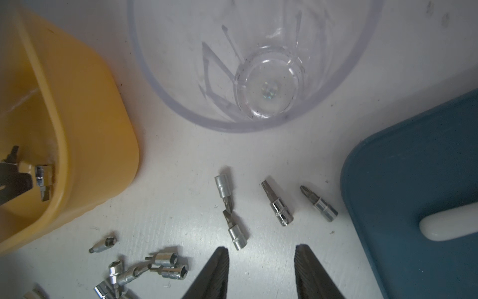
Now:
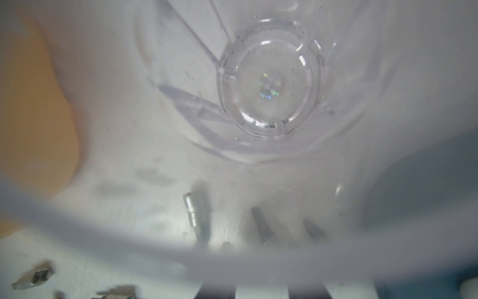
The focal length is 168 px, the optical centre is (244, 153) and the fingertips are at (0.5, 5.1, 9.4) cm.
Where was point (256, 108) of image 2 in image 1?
[261, 106]
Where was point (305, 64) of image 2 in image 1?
[293, 73]
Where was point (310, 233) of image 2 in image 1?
[306, 195]
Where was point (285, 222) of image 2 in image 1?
[287, 189]
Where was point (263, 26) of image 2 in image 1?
[263, 50]
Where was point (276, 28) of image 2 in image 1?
[272, 51]
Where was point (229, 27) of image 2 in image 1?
[240, 54]
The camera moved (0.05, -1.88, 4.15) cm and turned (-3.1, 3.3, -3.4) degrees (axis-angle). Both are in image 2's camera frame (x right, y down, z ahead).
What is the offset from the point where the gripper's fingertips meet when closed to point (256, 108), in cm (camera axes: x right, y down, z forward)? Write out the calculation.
Match in image 1: (261, 106)
Lens distortion: small, but non-square pixels can throw off triangulation
Depth by eye ≈ 10.5 cm
Right of the camera ≈ 0.8 cm
Down from the camera ≈ -2.6 cm
Offset = (right, down, depth) − fingertips = (0.8, -2.6, 10.5) − (0.5, 5.1, 9.4) = (0.3, -7.7, 1.1) cm
Would the fingertips close on that exact spot? no
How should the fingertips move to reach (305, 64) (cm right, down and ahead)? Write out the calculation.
Match in image 1: (293, 73)
Lens distortion: small, but non-square pixels can throw off triangulation
Depth by eye ≈ 9.9 cm
Right of the camera ≈ 3.6 cm
Down from the camera ≈ -4.9 cm
Offset = (right, down, depth) − fingertips = (3.6, -4.9, 9.9) − (0.5, 5.1, 9.4) = (3.1, -10.0, 0.5) cm
Would the fingertips close on that exact spot? no
